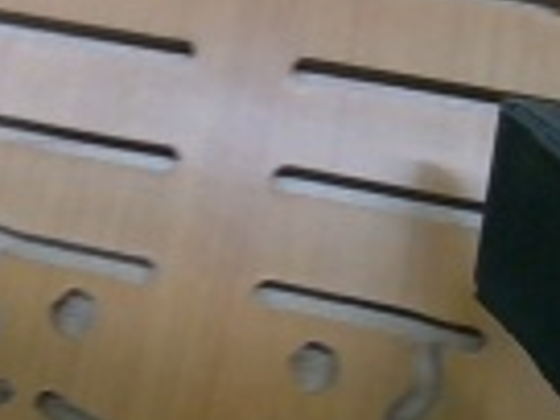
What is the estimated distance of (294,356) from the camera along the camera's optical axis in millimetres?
120

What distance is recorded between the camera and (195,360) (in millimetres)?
118

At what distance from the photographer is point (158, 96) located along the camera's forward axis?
12.2 cm

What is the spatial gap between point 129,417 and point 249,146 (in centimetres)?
3.8

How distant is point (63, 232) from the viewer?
4.66 inches

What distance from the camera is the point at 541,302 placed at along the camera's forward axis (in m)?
0.091

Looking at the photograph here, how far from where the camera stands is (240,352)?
118 mm

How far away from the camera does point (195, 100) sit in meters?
0.122

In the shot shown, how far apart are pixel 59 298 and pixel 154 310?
0.50 inches

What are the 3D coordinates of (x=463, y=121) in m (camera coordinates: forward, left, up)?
(0.124, -0.023, 0.012)

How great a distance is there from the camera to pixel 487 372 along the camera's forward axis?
0.120 m

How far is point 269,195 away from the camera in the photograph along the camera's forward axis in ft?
0.397

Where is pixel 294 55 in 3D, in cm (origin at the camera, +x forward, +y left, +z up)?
(12.4, -0.2, 2.1)

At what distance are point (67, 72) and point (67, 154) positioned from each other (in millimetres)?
12

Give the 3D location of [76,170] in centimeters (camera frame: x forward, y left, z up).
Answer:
(12.0, 2.8, 0.5)

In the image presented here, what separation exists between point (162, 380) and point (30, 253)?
0.95 inches

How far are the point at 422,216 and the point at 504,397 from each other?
24 millimetres
